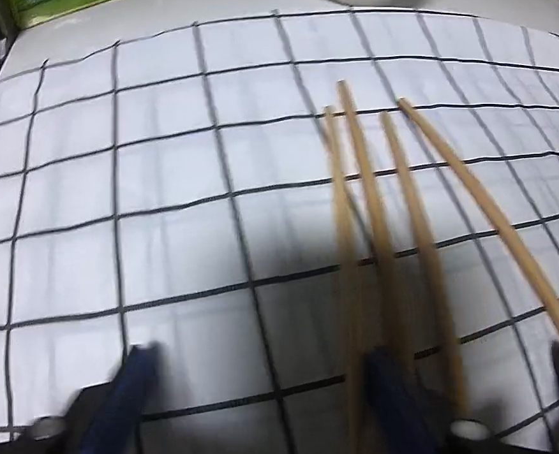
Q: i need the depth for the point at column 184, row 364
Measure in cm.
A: It's 11.9 centimeters away.
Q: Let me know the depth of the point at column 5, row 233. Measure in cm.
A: It's about 13.9 centimeters away.
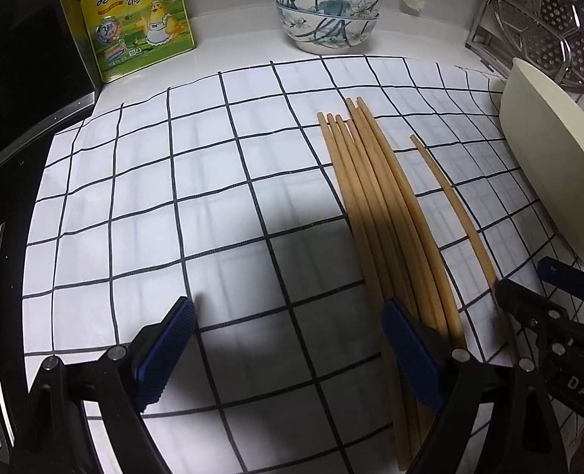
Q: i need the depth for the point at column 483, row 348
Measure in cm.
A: It's 11.5 centimeters away.
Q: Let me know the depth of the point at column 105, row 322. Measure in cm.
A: It's about 11.2 centimeters away.
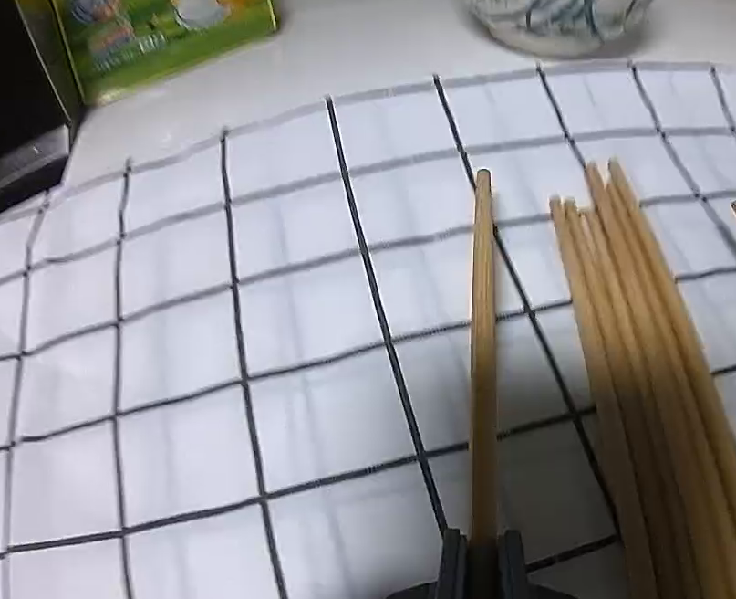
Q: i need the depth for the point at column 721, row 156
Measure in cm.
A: It's 21.9 centimeters away.
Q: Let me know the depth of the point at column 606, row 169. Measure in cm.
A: It's about 21.5 centimeters away.
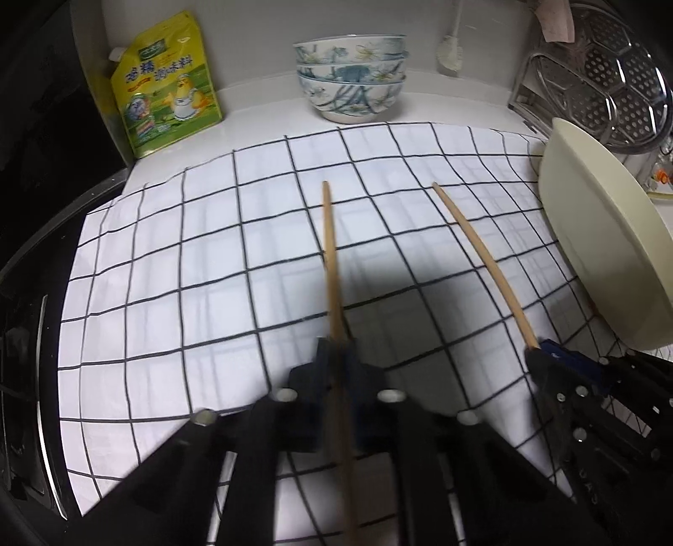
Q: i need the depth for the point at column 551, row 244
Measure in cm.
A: It's 17.1 centimeters away.
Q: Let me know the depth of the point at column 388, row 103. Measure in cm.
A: It's about 21.7 centimeters away.
